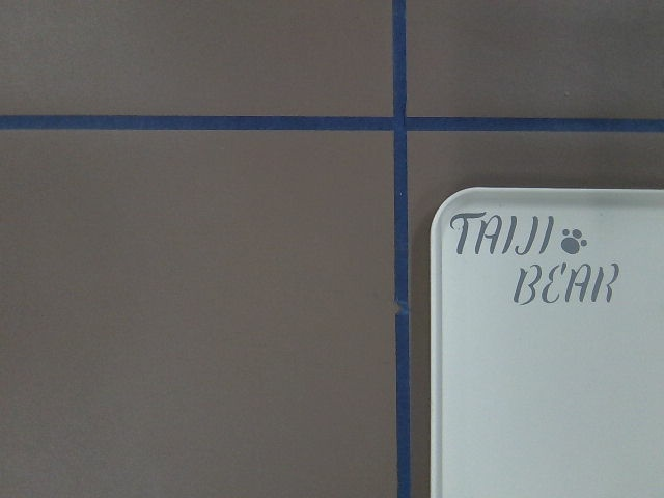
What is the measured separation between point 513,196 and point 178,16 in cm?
27.9

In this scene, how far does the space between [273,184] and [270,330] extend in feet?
0.352

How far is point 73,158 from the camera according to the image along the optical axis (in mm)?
348

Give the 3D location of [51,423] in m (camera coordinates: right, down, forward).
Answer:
(-0.203, 0.124, 0.346)

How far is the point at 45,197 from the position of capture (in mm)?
347

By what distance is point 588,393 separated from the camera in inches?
14.23

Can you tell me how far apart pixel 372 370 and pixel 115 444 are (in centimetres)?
19.4

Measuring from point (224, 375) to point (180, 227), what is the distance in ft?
0.368

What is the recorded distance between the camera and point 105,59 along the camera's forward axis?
35.0cm

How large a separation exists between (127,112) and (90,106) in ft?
0.086

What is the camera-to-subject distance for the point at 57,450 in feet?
1.137

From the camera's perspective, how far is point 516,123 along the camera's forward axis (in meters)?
0.363

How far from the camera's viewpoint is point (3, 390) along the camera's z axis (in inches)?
13.59

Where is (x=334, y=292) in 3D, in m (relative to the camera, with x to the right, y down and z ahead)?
(0.002, 0.030, 0.356)

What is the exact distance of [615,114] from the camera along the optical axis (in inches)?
14.42

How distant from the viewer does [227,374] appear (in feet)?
1.156

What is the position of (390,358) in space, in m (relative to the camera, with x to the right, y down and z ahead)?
(0.043, 0.079, 0.357)

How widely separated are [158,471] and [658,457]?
1.224 feet
